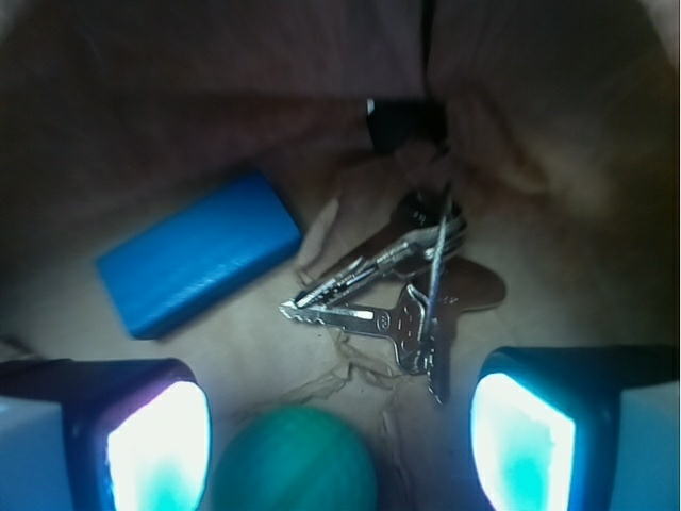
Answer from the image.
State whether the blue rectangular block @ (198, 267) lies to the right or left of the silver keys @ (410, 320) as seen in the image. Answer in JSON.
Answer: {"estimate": "left"}
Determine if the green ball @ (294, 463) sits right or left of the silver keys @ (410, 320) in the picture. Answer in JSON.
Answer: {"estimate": "left"}
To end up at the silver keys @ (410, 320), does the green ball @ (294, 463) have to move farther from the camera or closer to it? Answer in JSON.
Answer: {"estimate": "farther"}
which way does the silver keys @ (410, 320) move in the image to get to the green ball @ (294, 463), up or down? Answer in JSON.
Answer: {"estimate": "down"}
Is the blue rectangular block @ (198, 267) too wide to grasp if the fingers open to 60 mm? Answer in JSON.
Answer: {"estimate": false}
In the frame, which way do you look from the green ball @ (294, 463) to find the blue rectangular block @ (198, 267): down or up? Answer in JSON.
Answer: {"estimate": "up"}
